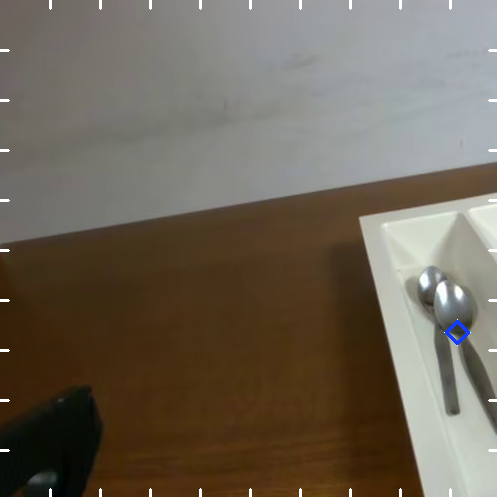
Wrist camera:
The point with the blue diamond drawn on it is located 0.265m from the end effector's fingertips.
